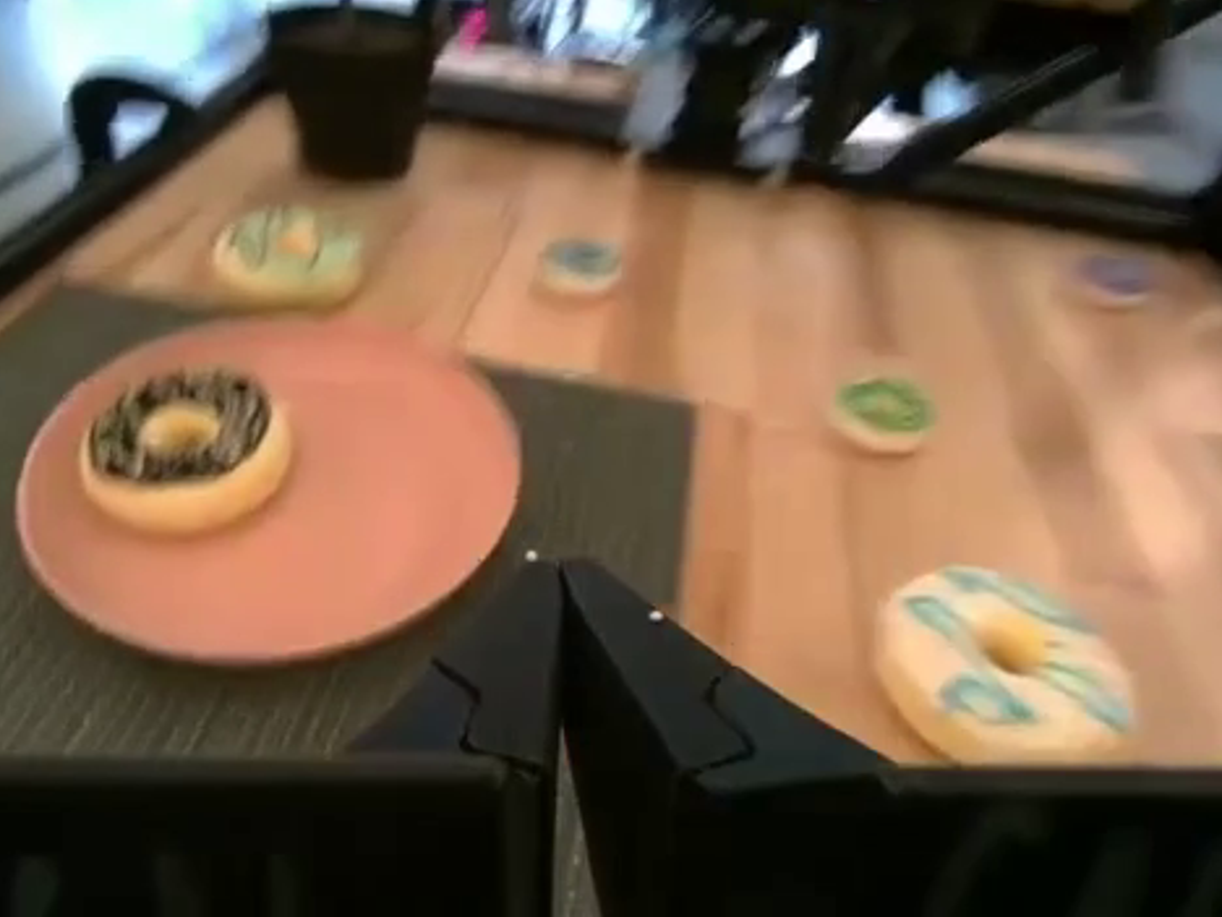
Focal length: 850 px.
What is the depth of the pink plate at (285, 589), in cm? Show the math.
Actual size: about 18.8 cm
Edges: (19, 491), (515, 491)
Size in pixels = 515 - 19 = 496 px
Distance from the camera = focal length * actual size / size in pixels = 850 * 18.8 / 496 = 32.2 cm
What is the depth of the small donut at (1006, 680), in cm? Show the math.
Actual size: about 8.0 cm
Edges: (878, 666), (1121, 666)
Size in pixels = 1121 - 878 = 243 px
Distance from the camera = focal length * actual size / size in pixels = 850 * 8.0 / 243 = 28.0 cm
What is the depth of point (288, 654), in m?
0.274
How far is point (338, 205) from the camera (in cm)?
56.2
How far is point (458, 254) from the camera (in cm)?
52.6
